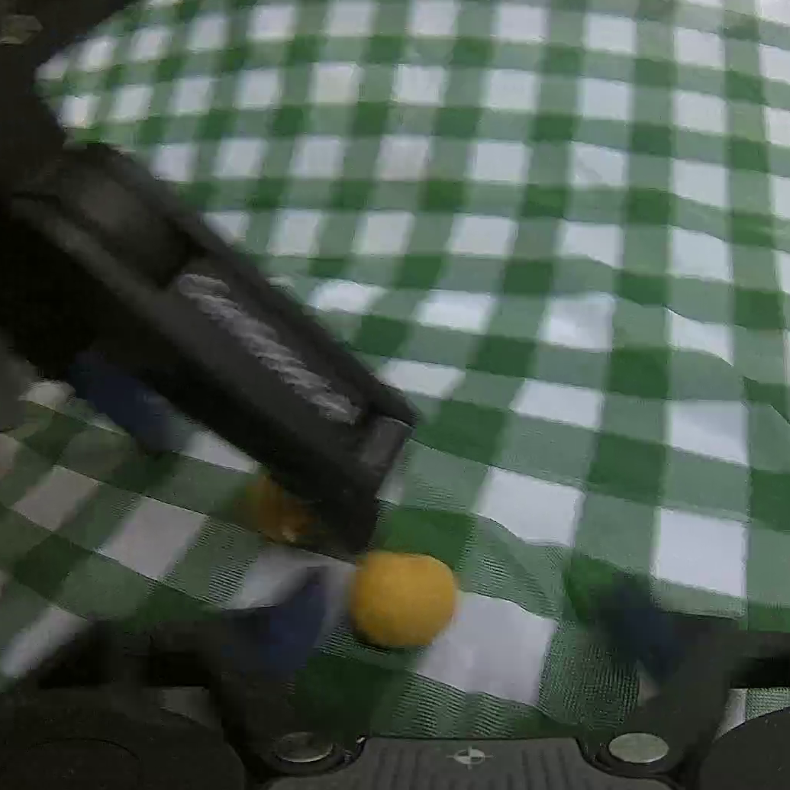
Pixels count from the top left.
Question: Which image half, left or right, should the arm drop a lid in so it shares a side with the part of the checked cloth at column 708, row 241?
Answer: right

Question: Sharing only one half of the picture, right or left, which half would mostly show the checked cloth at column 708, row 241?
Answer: right

